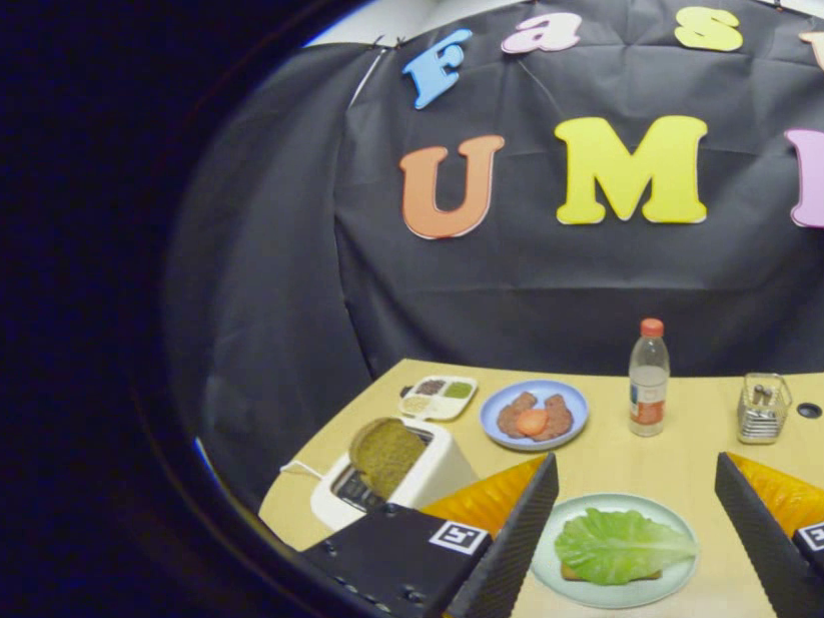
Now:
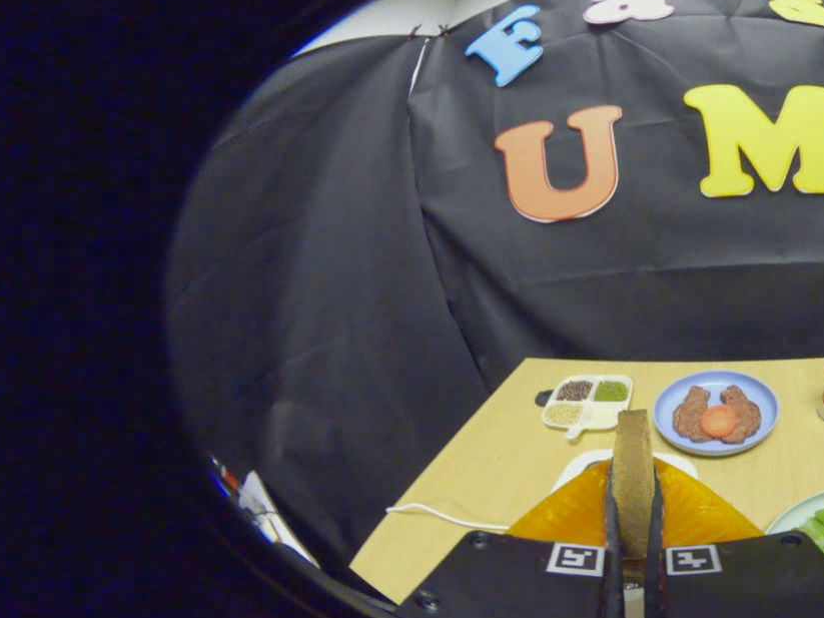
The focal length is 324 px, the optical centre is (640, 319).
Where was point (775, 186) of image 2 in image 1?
[625, 215]
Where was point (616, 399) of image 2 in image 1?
[459, 396]
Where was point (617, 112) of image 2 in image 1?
[500, 142]
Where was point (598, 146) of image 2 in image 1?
[478, 173]
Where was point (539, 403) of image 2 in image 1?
[401, 395]
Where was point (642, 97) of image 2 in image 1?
[523, 128]
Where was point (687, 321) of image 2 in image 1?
[536, 335]
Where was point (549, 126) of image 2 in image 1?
[443, 151]
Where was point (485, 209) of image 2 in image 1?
[383, 222]
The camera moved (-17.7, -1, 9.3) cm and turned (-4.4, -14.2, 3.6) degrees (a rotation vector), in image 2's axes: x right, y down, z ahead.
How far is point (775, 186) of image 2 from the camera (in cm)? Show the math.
In image 1: (625, 215)
Lens distortion: too large to triangulate
Depth ≈ 61.7 cm
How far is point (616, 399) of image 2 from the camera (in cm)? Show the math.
In image 1: (459, 396)
Lens distortion: too large to triangulate
Depth ≈ 58.7 cm
